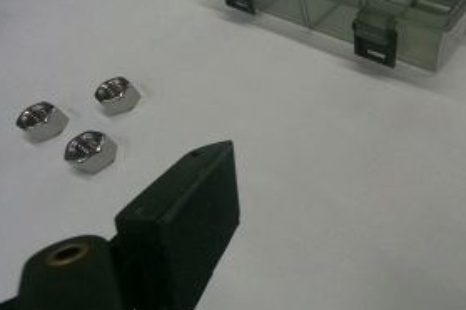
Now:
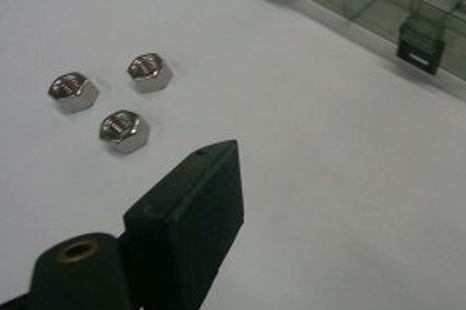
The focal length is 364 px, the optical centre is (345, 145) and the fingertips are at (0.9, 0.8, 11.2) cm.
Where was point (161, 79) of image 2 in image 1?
[127, 100]
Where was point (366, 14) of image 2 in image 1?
[326, 21]
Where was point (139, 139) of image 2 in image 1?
[106, 158]
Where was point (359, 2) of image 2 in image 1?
[317, 9]
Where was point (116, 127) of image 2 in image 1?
[82, 148]
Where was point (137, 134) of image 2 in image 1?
[103, 152]
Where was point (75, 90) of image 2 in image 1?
[43, 118]
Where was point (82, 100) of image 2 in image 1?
[50, 127]
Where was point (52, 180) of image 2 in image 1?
[18, 206]
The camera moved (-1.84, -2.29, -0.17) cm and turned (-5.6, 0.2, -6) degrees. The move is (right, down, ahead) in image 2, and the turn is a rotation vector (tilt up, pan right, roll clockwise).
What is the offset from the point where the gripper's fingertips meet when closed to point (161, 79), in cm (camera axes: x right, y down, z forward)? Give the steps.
Match in image 1: (127, 100)
Lens distortion: small
Without the rotation = (127, 100) rotated by (5.6, -0.2, 6) degrees = (129, 40)
Disparity in y = 40 - 79 = -39 px
Pixels from centre = 40 - 145 = -105 px
Depth = (focal length * move down - pixels from centre * move ahead) / disparity = (364 * (-2.29) - (-105) * (-0.17)) / (-39) = (-833.56 - 17.85) / (-39) = -851.41 / (-39) = 21.8 cm
Right of the camera ~ -11.2 cm
Down from the camera ~ -4.0 cm
Offset = (right, down, depth) - fingertips = (-11.2, -4.0, 21.8) - (0.9, 0.8, 11.2) = (-12.1, -4.8, 10.6) cm
Between the fingers? no
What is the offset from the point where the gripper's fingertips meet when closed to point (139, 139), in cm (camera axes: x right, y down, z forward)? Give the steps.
Match in image 1: (106, 158)
Lens distortion: small
Without the rotation = (106, 158) rotated by (5.6, -0.2, 6) degrees = (105, 97)
Disparity in y = 97 - 139 = -42 px
Pixels from centre = 97 - 145 = -48 px
Depth = (focal length * move down - pixels from centre * move ahead) / disparity = (364 * (-2.29) - (-48) * (-0.17)) / (-42) = (-833.56 - 8.16) / (-42) = -841.72 / (-42) = 20.0 cm
Right of the camera = (x - centre x) * depth / focal length = (139 - 345) * 20.0 / 364 = -11.3 cm
Down from the camera = (y - centre y) * depth / focal length = (139 - 145) * 20.0 / 364 = -0.3 cm
Offset = (right, down, depth) - fingertips = (-11.3, -0.3, 20.0) - (0.9, 0.8, 11.2) = (-12.2, -1.1, 8.8) cm
Between the fingers? no
